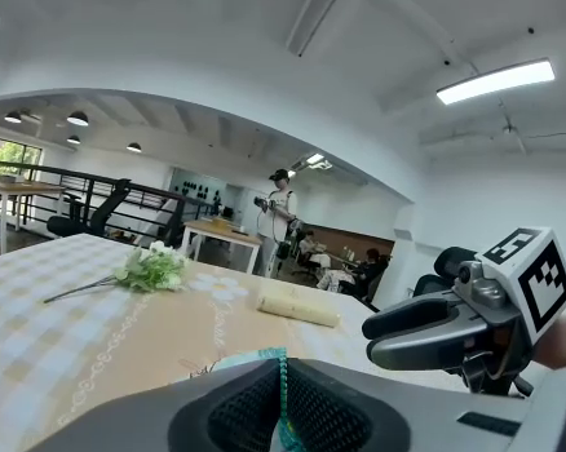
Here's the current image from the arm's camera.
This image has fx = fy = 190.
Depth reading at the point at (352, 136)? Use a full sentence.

The point at (352, 136) sits 3.02 meters from the camera.

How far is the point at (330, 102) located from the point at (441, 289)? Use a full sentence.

The distance separating the point at (330, 102) and the point at (441, 289) is roughly 3.05 meters.

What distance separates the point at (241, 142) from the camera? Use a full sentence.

The estimated depth of the point at (241, 142) from the camera is 5.05 meters.

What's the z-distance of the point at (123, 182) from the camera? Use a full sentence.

In this image, the depth of the point at (123, 182) is roughly 1.95 meters.

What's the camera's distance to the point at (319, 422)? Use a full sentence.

The distance between the lens and the point at (319, 422) is 0.06 meters.

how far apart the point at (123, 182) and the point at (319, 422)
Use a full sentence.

Measured in 3D, the distance from the point at (123, 182) to the point at (319, 422) is 2.74 meters.

